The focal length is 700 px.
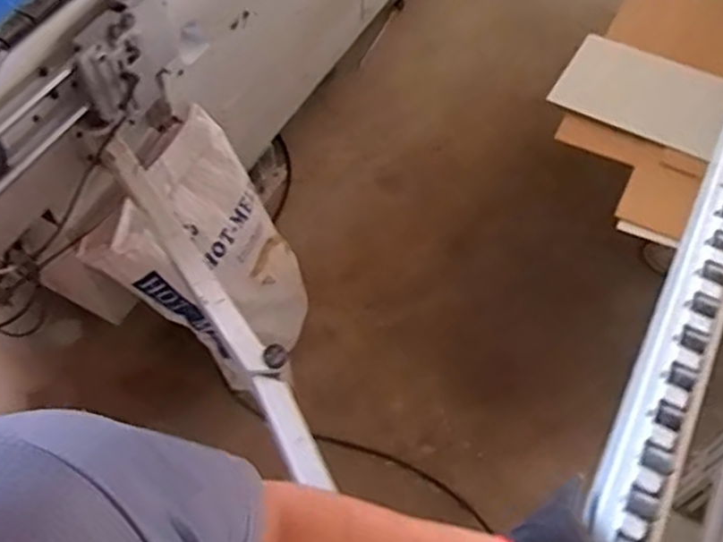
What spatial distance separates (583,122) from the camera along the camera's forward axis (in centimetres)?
182.3

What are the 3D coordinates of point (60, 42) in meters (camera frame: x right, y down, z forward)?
(-0.503, -0.382, 1.153)

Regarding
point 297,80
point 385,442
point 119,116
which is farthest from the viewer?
point 297,80

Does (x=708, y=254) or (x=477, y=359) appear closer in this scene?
(x=708, y=254)

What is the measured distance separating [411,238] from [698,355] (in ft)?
4.07

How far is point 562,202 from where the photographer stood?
5.995 feet

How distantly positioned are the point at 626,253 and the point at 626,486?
47.00 inches

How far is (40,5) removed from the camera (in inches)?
44.90

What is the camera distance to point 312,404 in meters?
1.72

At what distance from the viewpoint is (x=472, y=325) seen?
1.82m

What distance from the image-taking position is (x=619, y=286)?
1778mm

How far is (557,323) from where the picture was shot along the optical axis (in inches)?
70.73

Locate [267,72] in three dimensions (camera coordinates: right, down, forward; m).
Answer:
(-0.242, -0.512, 1.798)

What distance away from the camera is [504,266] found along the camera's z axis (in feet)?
6.09

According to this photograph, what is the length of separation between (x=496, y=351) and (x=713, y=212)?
0.95m

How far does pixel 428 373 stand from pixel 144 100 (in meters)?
0.95

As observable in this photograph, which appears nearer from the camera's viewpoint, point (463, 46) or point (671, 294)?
point (671, 294)

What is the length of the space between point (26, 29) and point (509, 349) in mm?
1288

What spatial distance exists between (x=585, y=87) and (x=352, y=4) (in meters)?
0.69

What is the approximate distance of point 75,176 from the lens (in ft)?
4.20

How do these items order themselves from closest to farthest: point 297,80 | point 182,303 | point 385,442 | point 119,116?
1. point 119,116
2. point 182,303
3. point 385,442
4. point 297,80

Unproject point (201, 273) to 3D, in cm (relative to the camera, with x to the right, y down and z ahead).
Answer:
(-25.7, 0.4, 111.6)

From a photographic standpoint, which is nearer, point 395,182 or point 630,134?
point 630,134
